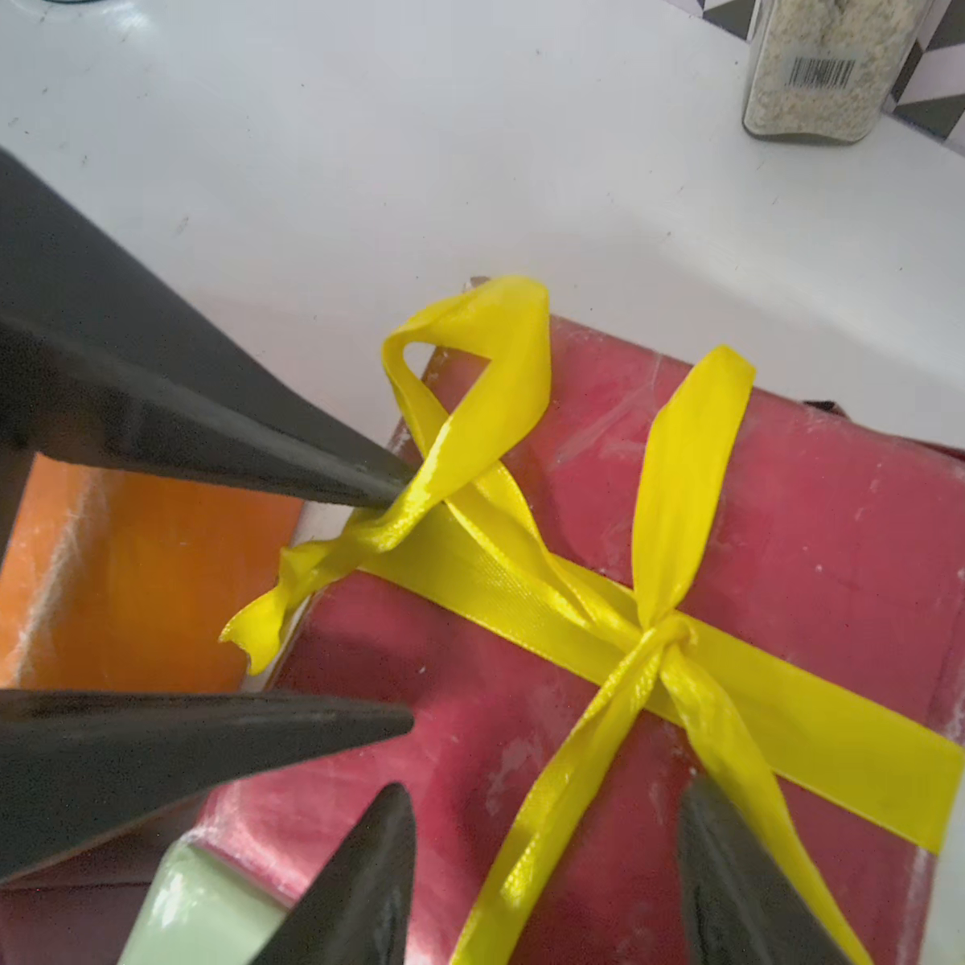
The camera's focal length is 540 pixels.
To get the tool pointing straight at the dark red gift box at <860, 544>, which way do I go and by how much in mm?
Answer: Right: 77 mm, up: 26 mm
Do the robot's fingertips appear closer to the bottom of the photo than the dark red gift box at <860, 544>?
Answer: Yes
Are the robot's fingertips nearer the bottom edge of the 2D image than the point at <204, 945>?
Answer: No
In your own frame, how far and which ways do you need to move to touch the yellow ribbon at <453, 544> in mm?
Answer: Left: 11 mm, up: 25 mm, forward: 40 mm
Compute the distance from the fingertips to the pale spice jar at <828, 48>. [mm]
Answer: 269 mm
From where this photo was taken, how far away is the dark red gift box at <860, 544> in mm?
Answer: 118 mm
